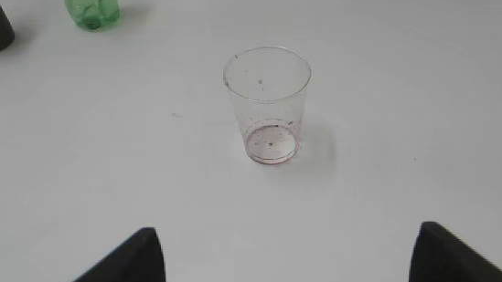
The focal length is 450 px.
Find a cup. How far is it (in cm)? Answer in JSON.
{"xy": [267, 78], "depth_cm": 41.7}
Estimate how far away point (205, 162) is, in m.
0.43
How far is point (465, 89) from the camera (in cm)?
48.8
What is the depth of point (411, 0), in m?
0.59
